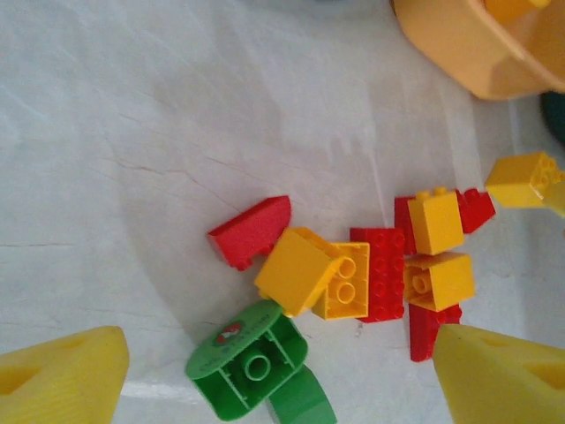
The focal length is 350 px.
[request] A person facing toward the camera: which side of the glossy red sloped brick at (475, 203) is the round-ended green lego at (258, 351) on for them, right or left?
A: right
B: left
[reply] A: right
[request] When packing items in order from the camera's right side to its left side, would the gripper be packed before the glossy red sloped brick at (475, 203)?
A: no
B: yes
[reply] A: no
